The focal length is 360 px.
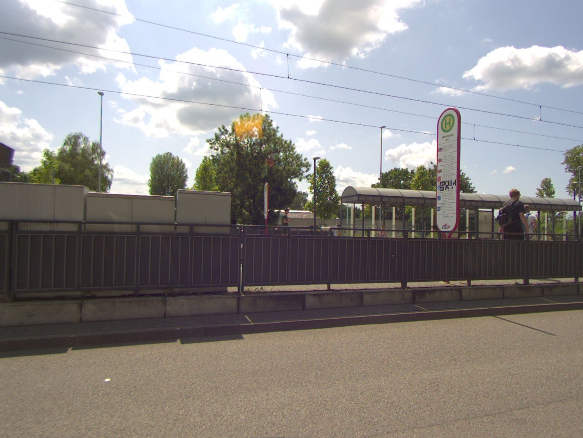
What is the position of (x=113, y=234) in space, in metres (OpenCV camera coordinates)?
(-2.33, 0.20, 4.61)

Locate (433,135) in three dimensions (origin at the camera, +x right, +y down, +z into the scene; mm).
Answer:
(2745, -1551, 7081)

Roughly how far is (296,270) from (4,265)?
3752mm

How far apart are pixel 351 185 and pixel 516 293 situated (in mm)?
12429

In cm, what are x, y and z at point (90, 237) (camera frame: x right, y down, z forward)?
(-259, 22, 454)

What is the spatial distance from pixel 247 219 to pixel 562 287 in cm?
4556

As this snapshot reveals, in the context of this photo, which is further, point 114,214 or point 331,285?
point 331,285

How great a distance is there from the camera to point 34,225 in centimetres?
433

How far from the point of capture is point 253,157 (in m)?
48.7

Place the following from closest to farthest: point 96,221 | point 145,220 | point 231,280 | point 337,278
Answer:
point 96,221 → point 145,220 → point 231,280 → point 337,278

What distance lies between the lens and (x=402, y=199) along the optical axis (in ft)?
64.0

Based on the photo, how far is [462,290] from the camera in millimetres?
6467

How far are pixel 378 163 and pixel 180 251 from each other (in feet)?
124

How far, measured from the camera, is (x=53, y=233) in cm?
438

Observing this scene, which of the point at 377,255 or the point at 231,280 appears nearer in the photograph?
the point at 231,280

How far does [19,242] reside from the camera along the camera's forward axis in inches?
167

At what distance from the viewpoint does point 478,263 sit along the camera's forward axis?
685 cm

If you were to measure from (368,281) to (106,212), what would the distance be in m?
4.13

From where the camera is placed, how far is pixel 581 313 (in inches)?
247

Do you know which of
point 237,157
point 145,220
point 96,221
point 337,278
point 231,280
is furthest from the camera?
point 237,157

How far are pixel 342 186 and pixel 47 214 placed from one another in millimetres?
16340

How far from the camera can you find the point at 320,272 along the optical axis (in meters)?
5.81

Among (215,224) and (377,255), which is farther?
(377,255)
